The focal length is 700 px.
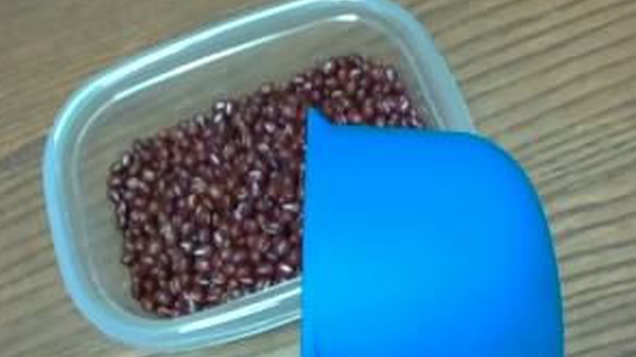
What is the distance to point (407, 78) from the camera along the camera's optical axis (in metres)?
0.283

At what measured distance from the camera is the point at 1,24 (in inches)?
15.05

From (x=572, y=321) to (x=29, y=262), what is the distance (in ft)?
0.812

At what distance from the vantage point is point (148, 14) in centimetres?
37.1

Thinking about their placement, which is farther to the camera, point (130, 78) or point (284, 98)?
point (284, 98)

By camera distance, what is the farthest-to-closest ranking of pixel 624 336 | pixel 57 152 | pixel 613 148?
1. pixel 613 148
2. pixel 624 336
3. pixel 57 152

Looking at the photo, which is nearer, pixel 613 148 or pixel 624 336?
pixel 624 336

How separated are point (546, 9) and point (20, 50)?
0.896ft

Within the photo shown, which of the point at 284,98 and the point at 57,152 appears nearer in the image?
the point at 57,152

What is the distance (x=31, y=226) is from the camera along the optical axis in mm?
340

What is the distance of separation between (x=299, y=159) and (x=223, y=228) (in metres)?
0.041

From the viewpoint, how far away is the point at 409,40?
26.6 centimetres

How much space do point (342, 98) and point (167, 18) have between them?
0.413 ft

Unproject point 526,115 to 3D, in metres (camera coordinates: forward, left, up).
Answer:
(0.324, -0.097, 0.029)

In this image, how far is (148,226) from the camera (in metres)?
0.288

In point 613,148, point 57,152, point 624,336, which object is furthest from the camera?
point 613,148

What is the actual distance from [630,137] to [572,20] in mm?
65

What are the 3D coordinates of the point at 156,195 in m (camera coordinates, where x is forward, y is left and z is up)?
(0.292, 0.067, -0.007)

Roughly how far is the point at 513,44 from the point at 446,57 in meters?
0.033

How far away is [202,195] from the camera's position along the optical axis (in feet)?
0.938

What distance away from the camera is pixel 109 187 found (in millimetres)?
297

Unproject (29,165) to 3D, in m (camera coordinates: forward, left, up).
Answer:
(0.352, 0.144, 0.007)

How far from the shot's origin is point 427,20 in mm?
347
